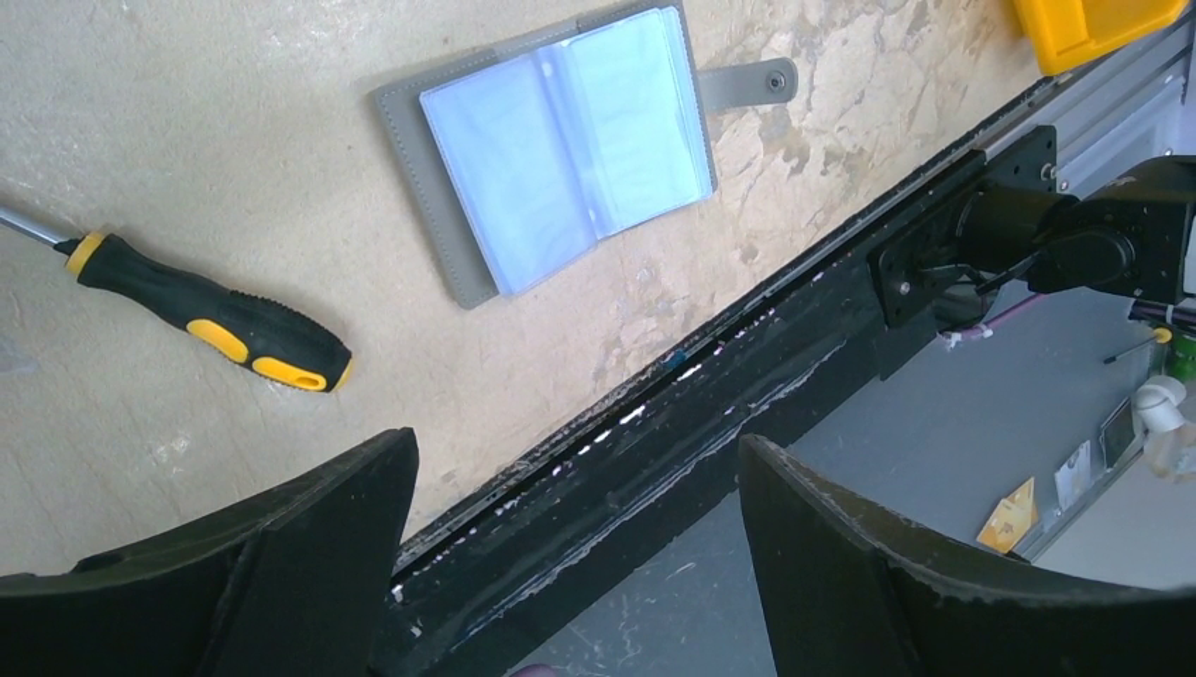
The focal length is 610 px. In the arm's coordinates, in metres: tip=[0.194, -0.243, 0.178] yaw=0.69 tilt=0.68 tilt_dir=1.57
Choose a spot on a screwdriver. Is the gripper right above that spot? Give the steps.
Screwdriver: at (263, 334)
Spot straight below the gripper: (425, 289)
Offset right in the image ≈ -0.069 m
Offset up in the image ≈ -0.004 m
Image right, in the arm's axes = (cos(yaw), sin(yaw)) = (cos(0.69), sin(0.69)) = (0.771, 0.637)
Image up, in the arm's axes = (-sin(yaw), cos(yaw)) = (-0.637, 0.771)
Move = offset right * image right + offset up * image up = -0.069 * (0.771, 0.637) + (-0.004) * (-0.637, 0.771) = (-0.051, -0.047) m
New position = tip + move = (0.194, -0.243) + (-0.051, -0.047) = (0.143, -0.290) m
Length of the move = sqrt((-0.051)^2 + (-0.047)^2) = 0.069 m
Lined up (within 0.02 m)? 0.069 >= 0.02, so no
